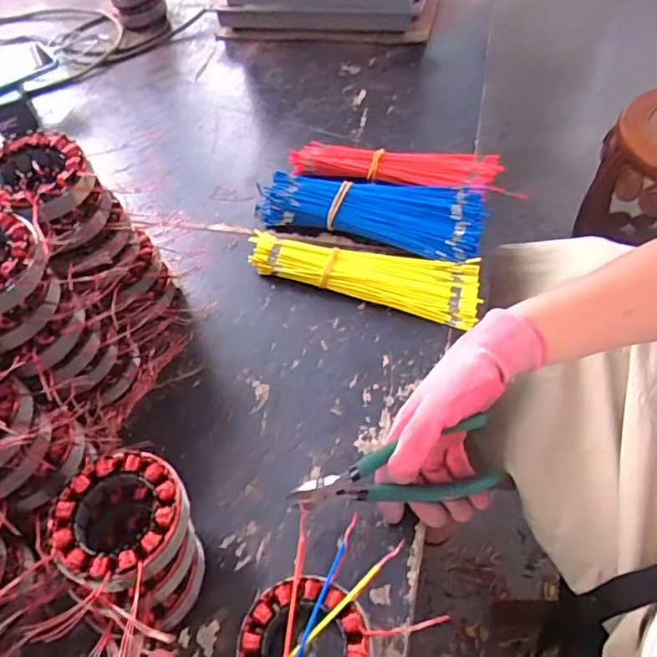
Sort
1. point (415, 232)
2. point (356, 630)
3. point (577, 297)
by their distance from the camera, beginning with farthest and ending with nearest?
point (415, 232), point (577, 297), point (356, 630)

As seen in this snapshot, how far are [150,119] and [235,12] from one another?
0.245m

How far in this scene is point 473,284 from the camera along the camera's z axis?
0.561 meters

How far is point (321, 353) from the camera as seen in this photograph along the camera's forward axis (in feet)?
1.809

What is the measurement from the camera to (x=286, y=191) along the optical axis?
0.643 meters

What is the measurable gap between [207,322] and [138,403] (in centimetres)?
10.6

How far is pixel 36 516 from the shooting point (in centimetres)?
45.0

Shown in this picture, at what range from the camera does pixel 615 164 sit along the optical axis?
985 mm

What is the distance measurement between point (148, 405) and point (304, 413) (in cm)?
14.9

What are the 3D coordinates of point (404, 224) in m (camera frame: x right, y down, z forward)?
(0.080, -0.110, 0.608)

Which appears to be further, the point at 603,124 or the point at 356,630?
the point at 603,124

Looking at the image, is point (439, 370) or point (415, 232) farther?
point (415, 232)

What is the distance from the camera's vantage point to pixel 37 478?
42.9cm

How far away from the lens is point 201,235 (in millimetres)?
656

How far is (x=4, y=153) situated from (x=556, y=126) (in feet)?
5.374

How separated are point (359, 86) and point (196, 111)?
235mm

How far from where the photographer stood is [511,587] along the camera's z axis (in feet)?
3.006

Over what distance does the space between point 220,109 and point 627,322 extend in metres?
0.635

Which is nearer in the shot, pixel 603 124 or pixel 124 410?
pixel 124 410

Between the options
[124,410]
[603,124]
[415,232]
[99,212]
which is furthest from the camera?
[603,124]

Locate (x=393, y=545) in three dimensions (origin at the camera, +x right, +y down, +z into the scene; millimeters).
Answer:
(48, 162, 430)

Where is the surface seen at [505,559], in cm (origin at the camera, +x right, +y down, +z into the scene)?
(28.9, 37.7, 93.9)

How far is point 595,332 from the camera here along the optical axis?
417 mm
